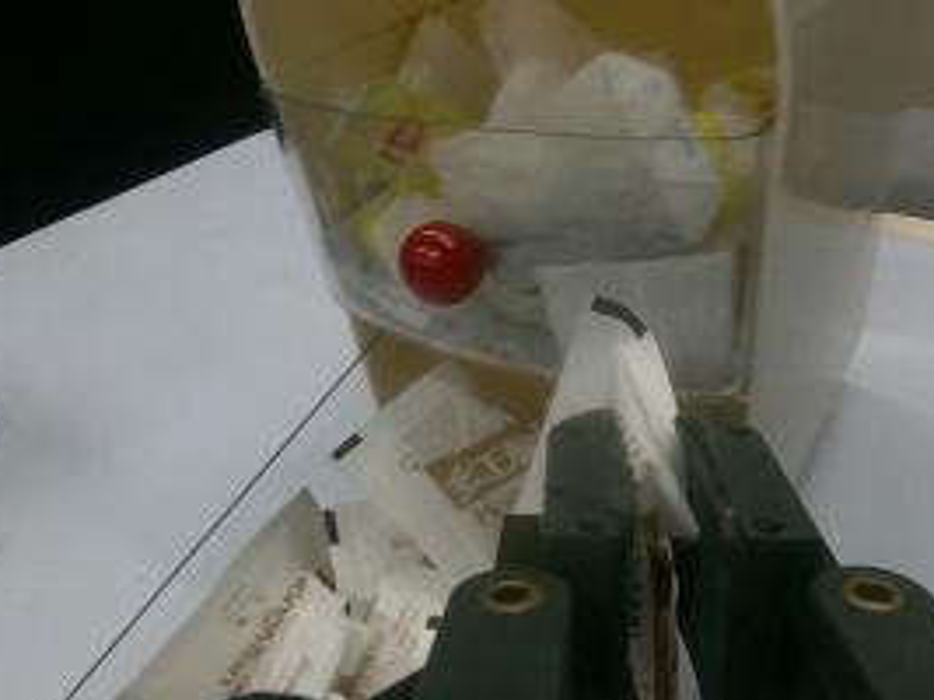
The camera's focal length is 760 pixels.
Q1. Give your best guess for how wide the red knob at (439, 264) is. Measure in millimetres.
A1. 17 millimetres

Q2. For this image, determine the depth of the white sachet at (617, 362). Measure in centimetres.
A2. 11.6 centimetres

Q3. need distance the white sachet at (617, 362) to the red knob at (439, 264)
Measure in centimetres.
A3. 5.4 centimetres

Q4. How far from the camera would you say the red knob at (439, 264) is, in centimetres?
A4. 15.2 centimetres

